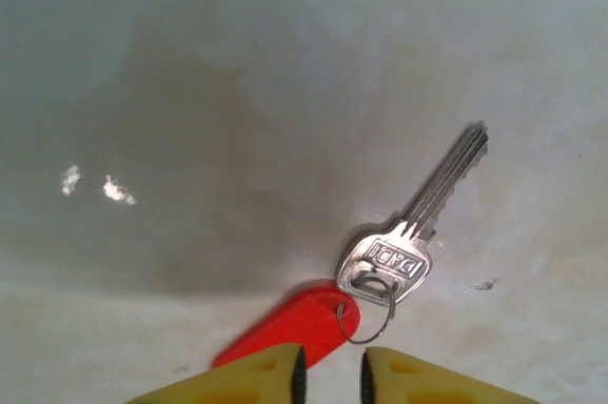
1. If the photo were flipped vertically, which side would the silver key seen at (406, 248) be on, left or right?
(a) right (b) left
(a) right
2. If we want the red plastic tag seen at (286, 328) and the silver key seen at (406, 248) less likely to touch, which way should the red plastic tag seen at (286, 328) be nudged sideways in the picture, left or right?
(a) right (b) left
(b) left
